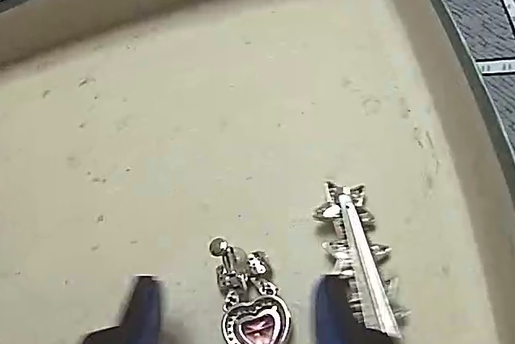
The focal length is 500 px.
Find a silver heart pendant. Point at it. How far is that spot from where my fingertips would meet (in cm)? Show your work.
Where the fingertips would meet: at (239, 304), depth ≈ 12.9 cm
Silver heart pendant: at (255, 328), depth ≈ 12.8 cm
Ahead = object depth − fingertip depth = 12.8 − 12.9 = -0.1 cm
Right of the fingertips ≈ 0.4 cm
Down from the fingertips ≈ 0.6 cm
Straight-line distance = √(ahead² + right² + down²) = √((-0.1)² + 0.4² + 0.6²) = 0.7 cm
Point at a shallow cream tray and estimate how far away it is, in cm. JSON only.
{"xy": [156, 100], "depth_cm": 18.2}
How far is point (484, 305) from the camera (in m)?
0.117
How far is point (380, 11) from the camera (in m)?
0.174
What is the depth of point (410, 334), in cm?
12.0
